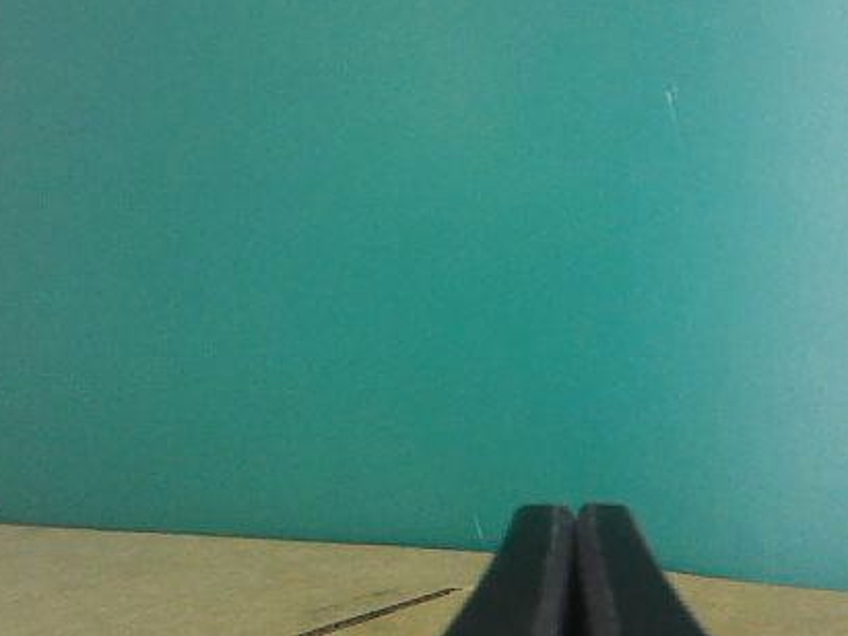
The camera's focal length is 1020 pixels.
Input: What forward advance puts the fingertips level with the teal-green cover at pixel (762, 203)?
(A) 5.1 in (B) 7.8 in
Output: B
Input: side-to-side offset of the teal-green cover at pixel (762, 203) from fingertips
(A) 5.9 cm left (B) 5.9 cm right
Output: B
